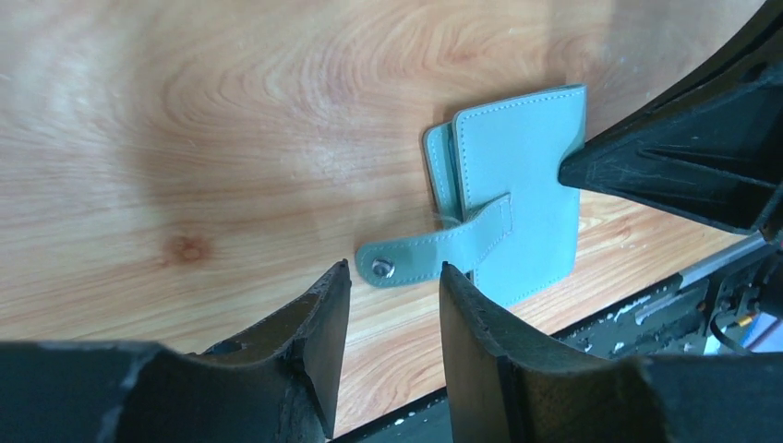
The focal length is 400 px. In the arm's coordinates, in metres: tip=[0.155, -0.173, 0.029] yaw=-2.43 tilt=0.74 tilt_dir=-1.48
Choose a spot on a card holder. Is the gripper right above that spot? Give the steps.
Card holder: at (496, 151)
Spot straight below the gripper: (379, 260)
Error right in the image ~ 0.055 m
Error up in the image ~ 0.041 m
Image right, in the arm's axes = (cos(yaw), sin(yaw)) = (cos(-2.43), sin(-2.43)) = (-0.757, -0.653)
Image up, in the arm's axes = (-sin(yaw), cos(yaw)) = (0.653, -0.757)
Move = error right * image right + error up * image up = 0.055 * (-0.757, -0.653) + 0.041 * (0.653, -0.757) = (-0.015, -0.067) m
Target = tip + move = (0.155, -0.173) + (-0.015, -0.067) = (0.140, -0.240) m
Length of the move = sqrt((-0.015)**2 + (-0.067)**2) = 0.069 m
Lined up (within 0.02 m)? 0.069 >= 0.02, so no
